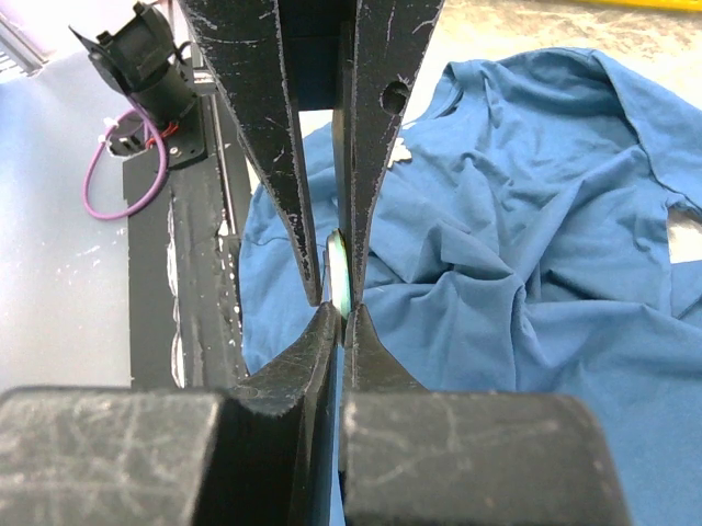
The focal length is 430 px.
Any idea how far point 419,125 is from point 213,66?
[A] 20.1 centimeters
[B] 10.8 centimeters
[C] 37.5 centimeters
C
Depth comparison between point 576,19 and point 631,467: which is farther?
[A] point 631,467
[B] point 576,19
B
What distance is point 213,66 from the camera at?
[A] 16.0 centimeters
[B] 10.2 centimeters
B
